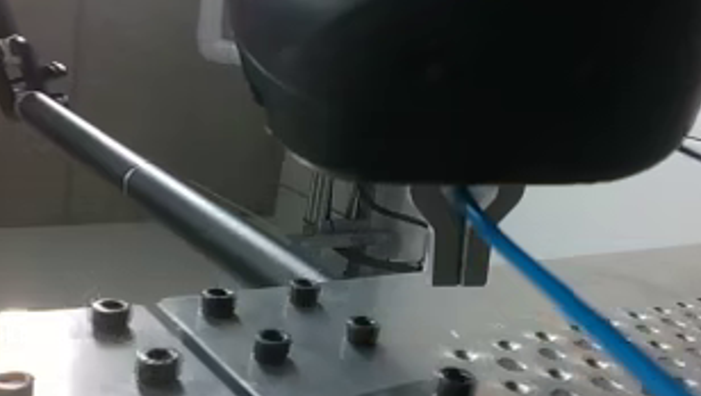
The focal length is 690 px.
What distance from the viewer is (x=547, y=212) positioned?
57.77 inches

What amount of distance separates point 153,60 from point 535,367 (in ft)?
7.459

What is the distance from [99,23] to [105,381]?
2.227m

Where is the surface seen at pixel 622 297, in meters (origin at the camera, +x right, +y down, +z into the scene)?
(0.116, 0.042, 0.285)

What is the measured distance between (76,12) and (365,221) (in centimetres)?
104.9

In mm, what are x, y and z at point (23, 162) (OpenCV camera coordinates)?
(-968, -102, 2167)

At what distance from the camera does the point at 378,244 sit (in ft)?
7.145

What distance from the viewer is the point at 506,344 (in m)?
0.216

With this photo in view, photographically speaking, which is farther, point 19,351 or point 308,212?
point 308,212

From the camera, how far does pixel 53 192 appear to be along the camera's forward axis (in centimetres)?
223.3

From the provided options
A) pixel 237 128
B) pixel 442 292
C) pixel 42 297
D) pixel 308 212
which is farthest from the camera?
pixel 237 128

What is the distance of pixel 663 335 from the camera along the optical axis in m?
0.246

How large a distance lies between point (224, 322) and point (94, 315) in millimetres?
33

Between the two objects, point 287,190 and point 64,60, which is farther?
point 287,190

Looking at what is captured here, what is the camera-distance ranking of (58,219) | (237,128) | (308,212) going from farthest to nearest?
(237,128)
(58,219)
(308,212)

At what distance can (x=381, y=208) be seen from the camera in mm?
2143

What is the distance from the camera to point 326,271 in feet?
1.082

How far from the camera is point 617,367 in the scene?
0.209 metres

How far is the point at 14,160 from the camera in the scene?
215.1 centimetres

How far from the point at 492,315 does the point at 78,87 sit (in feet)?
7.188

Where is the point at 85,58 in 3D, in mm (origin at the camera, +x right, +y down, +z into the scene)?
(-796, -419, 2200)

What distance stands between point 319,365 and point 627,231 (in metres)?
1.254

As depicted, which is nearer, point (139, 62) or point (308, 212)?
point (308, 212)
